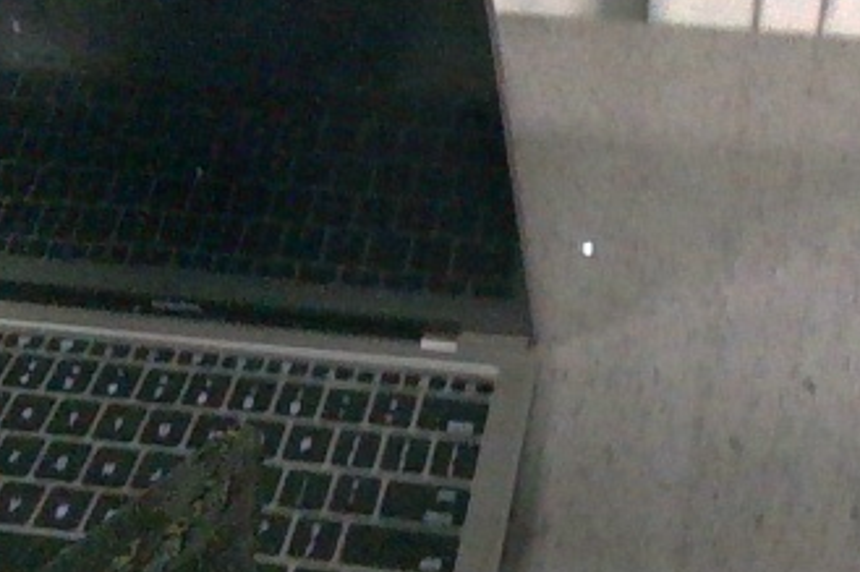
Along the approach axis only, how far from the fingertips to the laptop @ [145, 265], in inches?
11 in along the approach axis.
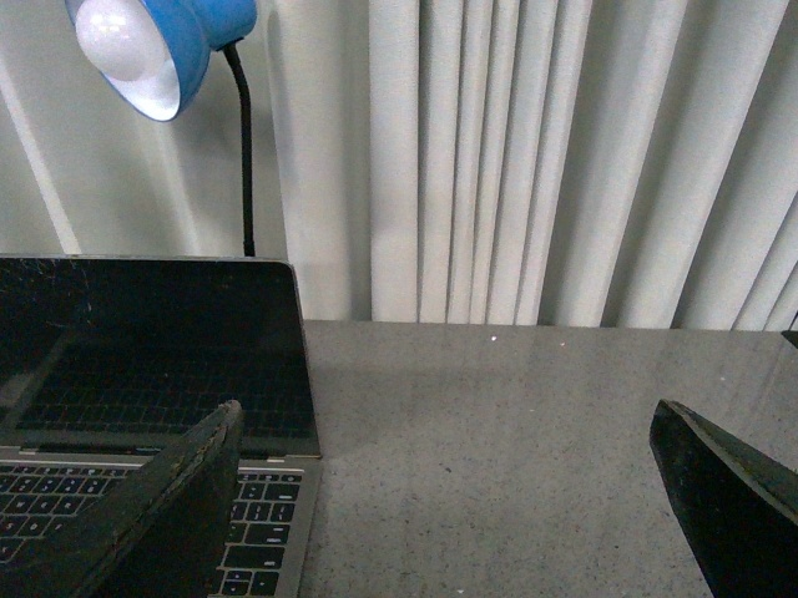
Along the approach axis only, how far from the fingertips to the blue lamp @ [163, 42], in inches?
12 in along the approach axis.
